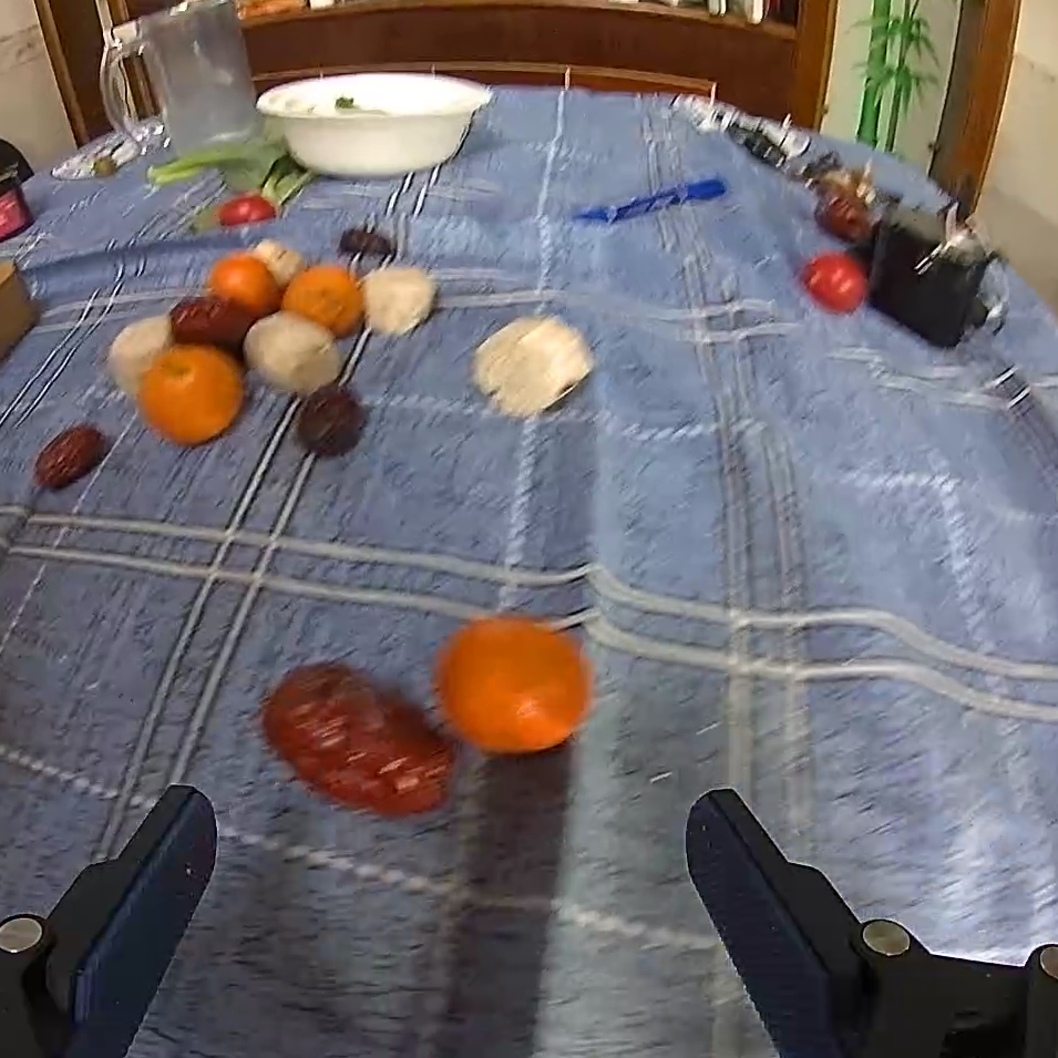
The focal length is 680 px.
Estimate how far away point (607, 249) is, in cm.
29.0
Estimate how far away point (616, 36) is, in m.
0.65
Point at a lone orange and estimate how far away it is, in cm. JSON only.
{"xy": [514, 682], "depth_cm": 13.8}
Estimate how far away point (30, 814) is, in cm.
15.3
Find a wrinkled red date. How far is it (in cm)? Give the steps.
Position in the image: (360, 740)
Edges: (275, 687), (444, 800)
Size in the image = sqrt((444 - 275)^2 + (800 - 687)^2) = 203 px
True size ≈ 4.5 cm
Depth = focal length * true size / size in the image = 680 * 4.5 / 203 = 15.1 cm
